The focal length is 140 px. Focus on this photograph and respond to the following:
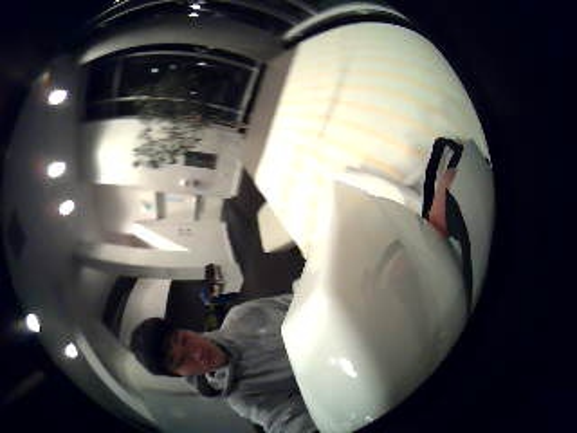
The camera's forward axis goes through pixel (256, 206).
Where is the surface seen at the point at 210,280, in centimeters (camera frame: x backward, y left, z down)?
(-252.5, 92.5, 148.5)

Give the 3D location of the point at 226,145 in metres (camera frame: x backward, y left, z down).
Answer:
(-2.641, 0.600, -1.245)

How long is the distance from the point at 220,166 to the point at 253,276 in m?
2.213

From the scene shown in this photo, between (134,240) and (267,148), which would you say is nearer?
(267,148)

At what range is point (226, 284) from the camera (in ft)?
8.320

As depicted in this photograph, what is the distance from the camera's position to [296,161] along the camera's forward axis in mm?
503

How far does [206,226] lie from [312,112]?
3499 millimetres

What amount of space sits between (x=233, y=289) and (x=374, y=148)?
3.168 metres

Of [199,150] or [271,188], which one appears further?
[199,150]

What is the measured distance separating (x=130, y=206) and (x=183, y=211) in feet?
4.686

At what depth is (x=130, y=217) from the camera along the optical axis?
2894mm

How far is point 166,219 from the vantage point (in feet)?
10.784

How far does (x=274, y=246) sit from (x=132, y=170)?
3.083 m

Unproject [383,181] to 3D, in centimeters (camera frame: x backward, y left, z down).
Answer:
(-18.0, -21.3, -4.3)

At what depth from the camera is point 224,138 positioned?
256.2 cm

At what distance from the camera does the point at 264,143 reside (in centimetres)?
76.7

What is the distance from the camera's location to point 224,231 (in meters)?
3.465

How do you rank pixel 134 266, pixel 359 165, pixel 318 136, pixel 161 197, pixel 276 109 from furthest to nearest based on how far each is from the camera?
pixel 161 197 → pixel 134 266 → pixel 276 109 → pixel 318 136 → pixel 359 165

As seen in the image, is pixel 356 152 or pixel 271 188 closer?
pixel 356 152

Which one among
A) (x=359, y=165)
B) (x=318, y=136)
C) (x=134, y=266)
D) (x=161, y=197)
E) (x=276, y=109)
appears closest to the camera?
(x=359, y=165)

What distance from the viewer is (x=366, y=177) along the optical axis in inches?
8.03

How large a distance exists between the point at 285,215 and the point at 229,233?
2.729 metres

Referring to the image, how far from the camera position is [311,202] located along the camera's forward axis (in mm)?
429
